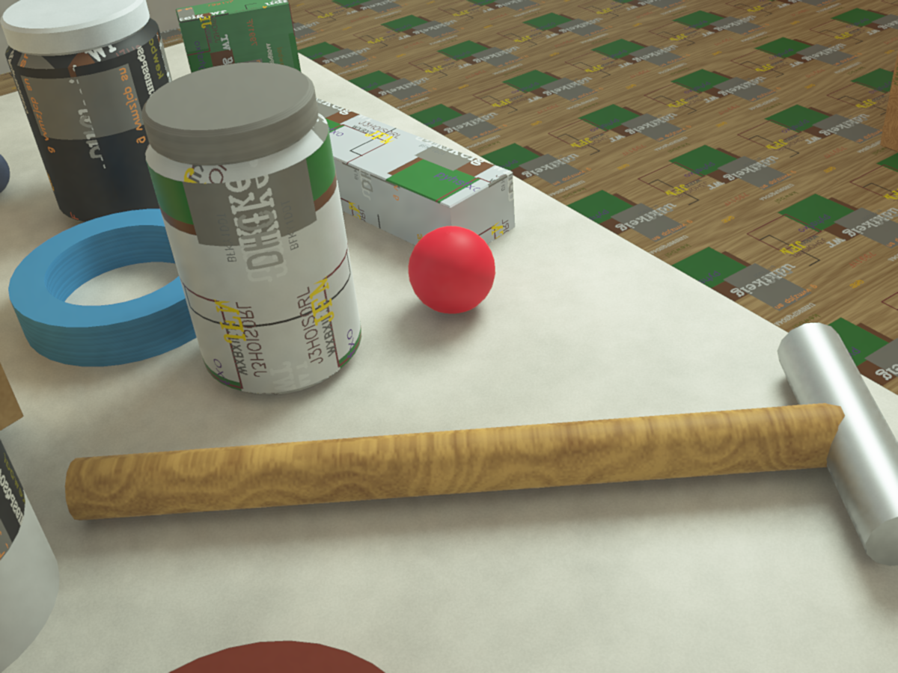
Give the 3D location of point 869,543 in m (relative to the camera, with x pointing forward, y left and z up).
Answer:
(0.353, -0.146, -0.072)

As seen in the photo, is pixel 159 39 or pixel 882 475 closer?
pixel 882 475

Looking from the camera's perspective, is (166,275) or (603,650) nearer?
(603,650)

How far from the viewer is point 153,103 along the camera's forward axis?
41.0 cm

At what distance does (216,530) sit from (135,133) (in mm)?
270

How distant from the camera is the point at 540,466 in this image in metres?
0.39

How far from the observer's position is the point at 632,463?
0.39 metres

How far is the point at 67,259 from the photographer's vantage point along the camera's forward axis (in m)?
0.54

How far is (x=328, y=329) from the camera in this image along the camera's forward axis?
45.1cm

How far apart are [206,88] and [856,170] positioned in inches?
68.60

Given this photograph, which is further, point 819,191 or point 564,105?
point 564,105

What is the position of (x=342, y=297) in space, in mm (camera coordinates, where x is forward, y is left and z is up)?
(453, 48, 17)

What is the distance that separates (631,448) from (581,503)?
1.18 inches

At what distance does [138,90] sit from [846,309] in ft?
4.21

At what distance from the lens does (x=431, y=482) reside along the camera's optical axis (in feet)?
1.28

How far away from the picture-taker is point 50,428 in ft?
1.50

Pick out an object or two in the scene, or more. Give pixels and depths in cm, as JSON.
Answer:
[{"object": "jar", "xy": [88, 97], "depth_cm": 55.0}, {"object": "hammer", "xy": [539, 455], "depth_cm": 38.8}]

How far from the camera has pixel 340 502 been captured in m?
0.41
